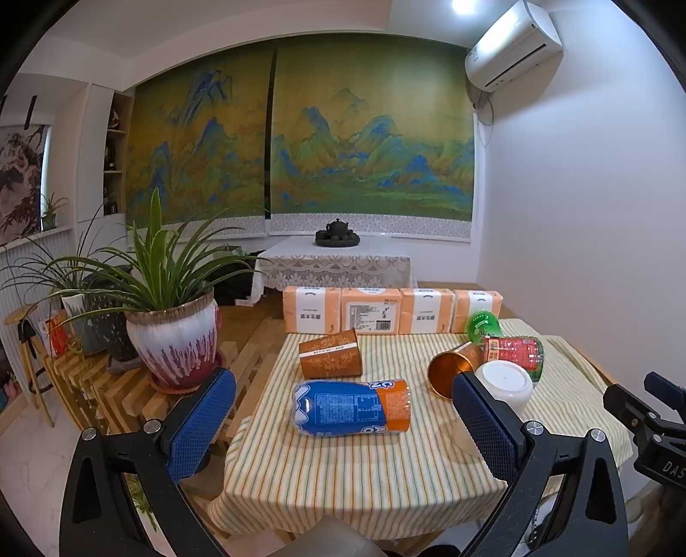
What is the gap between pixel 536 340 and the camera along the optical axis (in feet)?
1.016

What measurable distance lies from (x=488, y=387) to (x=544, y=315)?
1.208m

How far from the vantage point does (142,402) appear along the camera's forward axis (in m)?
0.305

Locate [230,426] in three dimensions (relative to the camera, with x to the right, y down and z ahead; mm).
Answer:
(-156, 183, 303)

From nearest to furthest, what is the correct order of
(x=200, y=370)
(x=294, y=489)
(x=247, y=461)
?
(x=294, y=489) < (x=247, y=461) < (x=200, y=370)

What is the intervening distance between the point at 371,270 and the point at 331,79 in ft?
4.777

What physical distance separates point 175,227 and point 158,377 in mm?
1941

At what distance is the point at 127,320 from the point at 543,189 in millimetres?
1628

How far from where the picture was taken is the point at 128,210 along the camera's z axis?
1.734 m

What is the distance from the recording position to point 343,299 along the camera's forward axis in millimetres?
491

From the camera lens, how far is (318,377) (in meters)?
0.375

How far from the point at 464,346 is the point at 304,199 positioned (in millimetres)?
1633

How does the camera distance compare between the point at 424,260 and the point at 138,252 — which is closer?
the point at 138,252

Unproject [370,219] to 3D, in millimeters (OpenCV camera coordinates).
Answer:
(179, -502, 1781)

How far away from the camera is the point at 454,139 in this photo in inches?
60.96

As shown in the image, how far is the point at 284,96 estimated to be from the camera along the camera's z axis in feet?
4.837

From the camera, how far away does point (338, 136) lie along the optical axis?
1.587 m

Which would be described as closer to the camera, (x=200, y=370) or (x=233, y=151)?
(x=200, y=370)

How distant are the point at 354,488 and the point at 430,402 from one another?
0.555ft

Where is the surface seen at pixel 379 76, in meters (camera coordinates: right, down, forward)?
(0.249, -1.544, 1.408)

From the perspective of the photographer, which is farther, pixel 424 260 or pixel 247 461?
pixel 424 260

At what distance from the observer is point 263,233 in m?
1.809

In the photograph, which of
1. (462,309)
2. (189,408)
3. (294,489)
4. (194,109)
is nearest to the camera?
(189,408)
